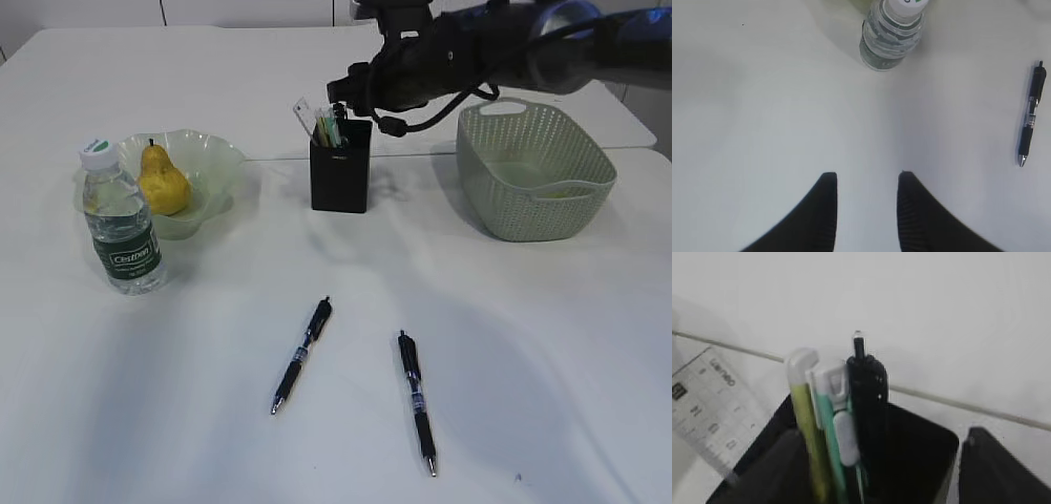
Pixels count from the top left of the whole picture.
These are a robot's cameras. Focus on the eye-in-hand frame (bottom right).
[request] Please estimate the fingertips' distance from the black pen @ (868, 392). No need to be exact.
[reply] About 6 centimetres straight-line.
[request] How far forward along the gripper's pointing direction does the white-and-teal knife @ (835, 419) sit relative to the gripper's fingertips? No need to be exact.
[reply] Approx. 6 centimetres.
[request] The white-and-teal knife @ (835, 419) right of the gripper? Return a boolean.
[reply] false
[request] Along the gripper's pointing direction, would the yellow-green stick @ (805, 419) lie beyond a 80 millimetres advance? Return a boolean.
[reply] false
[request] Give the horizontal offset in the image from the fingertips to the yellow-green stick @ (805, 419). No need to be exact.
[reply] 3 centimetres to the left.
